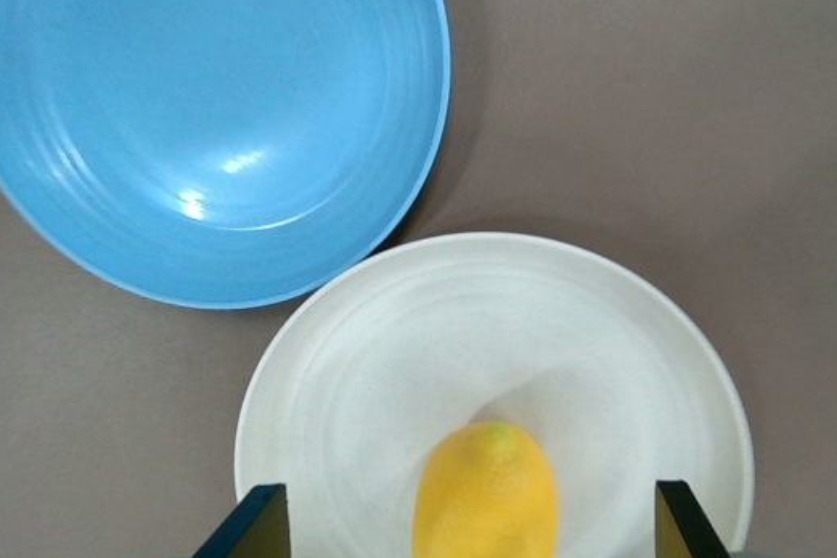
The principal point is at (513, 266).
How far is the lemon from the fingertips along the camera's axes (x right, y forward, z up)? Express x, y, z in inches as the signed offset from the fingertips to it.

[0.0, 2.7, -1.5]

